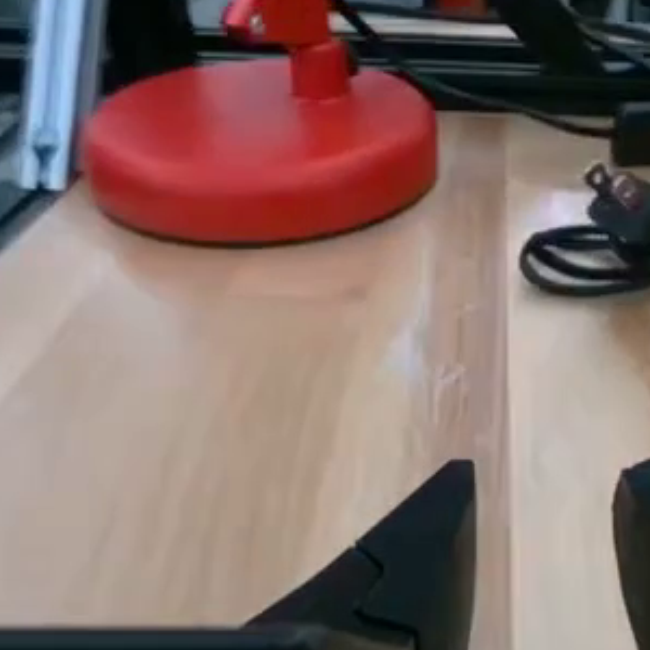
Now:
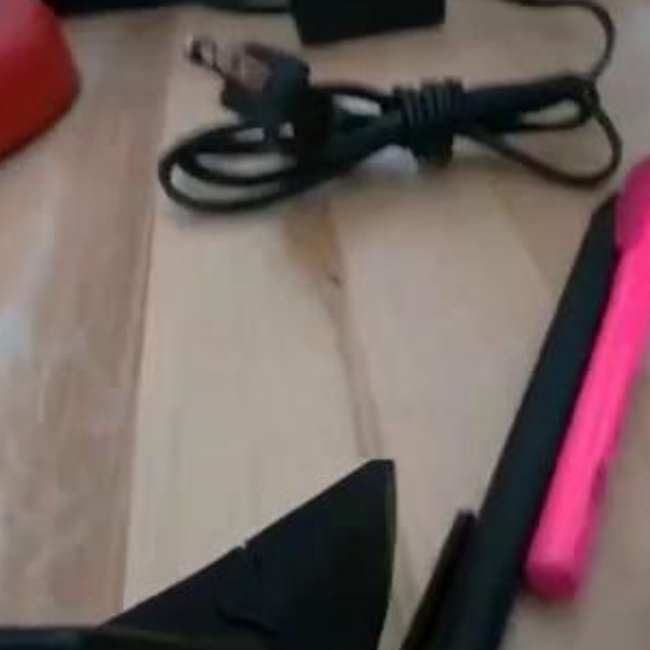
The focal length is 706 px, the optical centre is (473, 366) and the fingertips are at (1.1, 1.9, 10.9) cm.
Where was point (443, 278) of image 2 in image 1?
out of view
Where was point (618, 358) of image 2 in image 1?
out of view
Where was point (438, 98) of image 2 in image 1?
out of view
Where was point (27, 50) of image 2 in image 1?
[418, 140]
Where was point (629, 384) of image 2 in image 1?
out of view
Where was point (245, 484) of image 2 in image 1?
[596, 514]
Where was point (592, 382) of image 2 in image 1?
out of view
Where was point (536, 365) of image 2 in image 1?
out of view
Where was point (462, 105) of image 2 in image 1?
out of view
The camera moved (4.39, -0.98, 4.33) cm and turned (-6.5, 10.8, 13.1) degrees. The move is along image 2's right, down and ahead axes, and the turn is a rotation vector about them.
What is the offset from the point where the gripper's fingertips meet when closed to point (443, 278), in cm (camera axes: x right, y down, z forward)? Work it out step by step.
Match in image 1: out of view, so can't triangulate
Depth ~ 17.0 cm
Right of the camera = (x - centre x) * depth / focal length = (443 - 473) * 17.0 / 706 = -0.7 cm
Down from the camera = (y - centre y) * depth / focal length = (278 - 366) * 17.0 / 706 = -2.1 cm
From the fingertips = (right, down, depth) - fingertips = (-0.7, -2.1, 17.0) - (1.1, 1.9, 10.9) = (-1.8, -4.0, 6.1) cm
Between the fingers? no
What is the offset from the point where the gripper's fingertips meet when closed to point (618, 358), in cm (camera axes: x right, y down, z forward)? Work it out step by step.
Match in image 1: out of view, so can't triangulate
Depth ~ 13.8 cm
Right of the camera = (x - centre x) * depth / focal length = (618 - 473) * 13.8 / 706 = 2.8 cm
Down from the camera = (y - centre y) * depth / focal length = (358 - 366) * 13.8 / 706 = -0.2 cm
From the fingertips = (right, down, depth) - fingertips = (2.8, -0.2, 13.8) - (1.1, 1.9, 10.9) = (1.7, -2.1, 2.9) cm
Between the fingers? no
